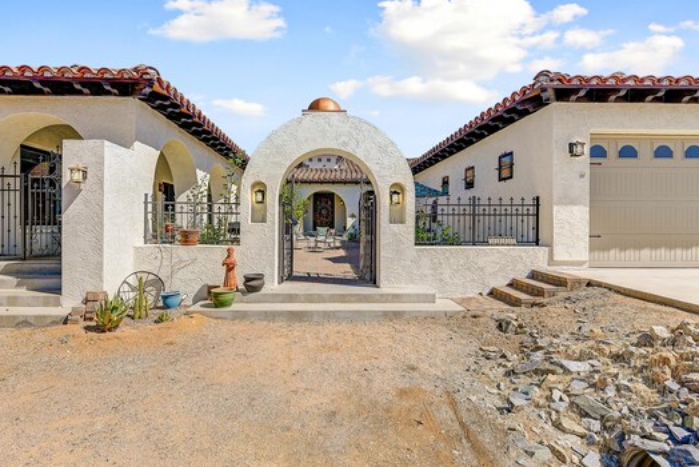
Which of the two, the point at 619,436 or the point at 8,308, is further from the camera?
the point at 8,308

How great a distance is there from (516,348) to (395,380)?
210 centimetres

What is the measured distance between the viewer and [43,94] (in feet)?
25.7

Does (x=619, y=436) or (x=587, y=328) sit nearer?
(x=619, y=436)

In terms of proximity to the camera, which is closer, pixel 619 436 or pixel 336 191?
pixel 619 436

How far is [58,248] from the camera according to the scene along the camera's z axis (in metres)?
9.86

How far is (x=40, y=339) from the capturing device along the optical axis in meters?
6.10

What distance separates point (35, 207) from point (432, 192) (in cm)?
1078

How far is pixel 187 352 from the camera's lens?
18.9ft

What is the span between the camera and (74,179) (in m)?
6.94

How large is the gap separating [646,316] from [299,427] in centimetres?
514

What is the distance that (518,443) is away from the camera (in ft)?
12.1

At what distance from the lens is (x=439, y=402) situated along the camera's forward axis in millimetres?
4473

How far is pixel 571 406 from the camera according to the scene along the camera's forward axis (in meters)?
4.19

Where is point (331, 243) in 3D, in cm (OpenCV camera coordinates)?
(-90, 47, 1935)

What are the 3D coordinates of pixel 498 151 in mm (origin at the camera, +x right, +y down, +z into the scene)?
(4207, -2345, 11934)

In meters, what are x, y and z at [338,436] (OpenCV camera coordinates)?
(-0.11, 1.84, 3.73)

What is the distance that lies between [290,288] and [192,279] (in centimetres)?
204

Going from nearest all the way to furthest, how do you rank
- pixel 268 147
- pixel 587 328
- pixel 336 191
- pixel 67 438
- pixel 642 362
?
pixel 67 438
pixel 642 362
pixel 587 328
pixel 268 147
pixel 336 191

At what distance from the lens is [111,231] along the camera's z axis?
740cm

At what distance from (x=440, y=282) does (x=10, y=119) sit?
9.59m

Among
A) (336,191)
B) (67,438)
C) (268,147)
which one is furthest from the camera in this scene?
(336,191)

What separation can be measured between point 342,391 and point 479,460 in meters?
1.68
